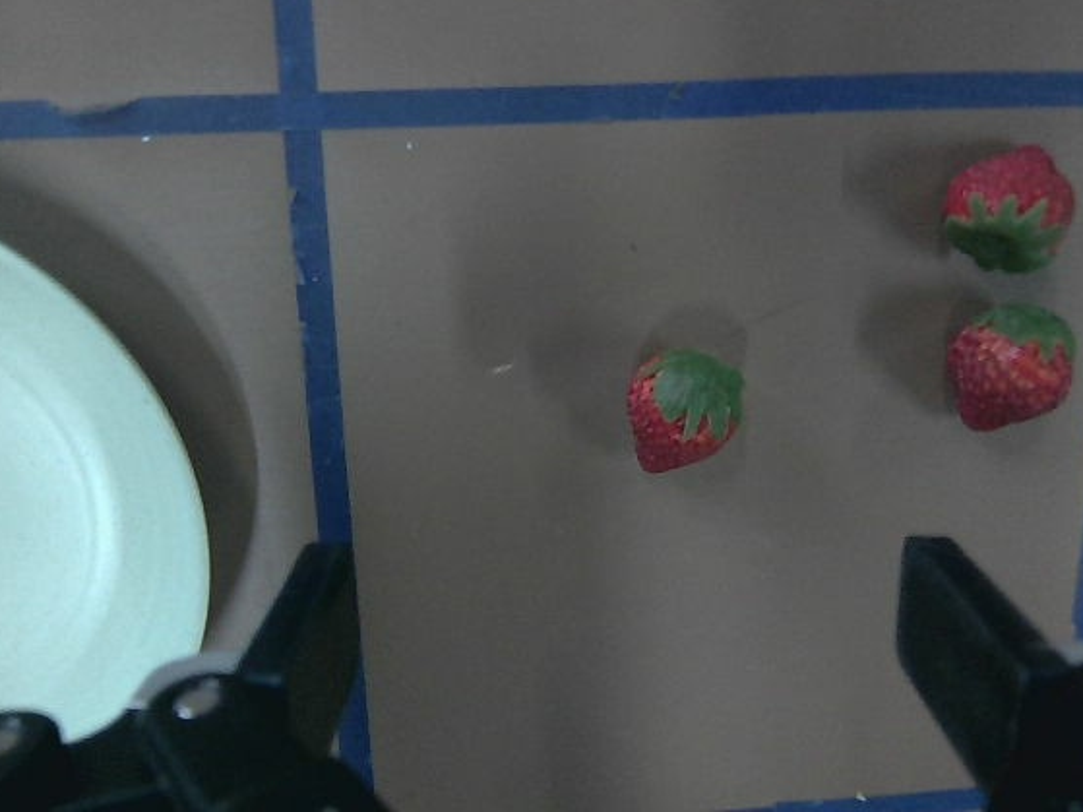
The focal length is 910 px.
the strawberry seen at (684,400) width (real) = 3.0 cm.
range to the strawberry seen at (684,400) = 23.6 cm.
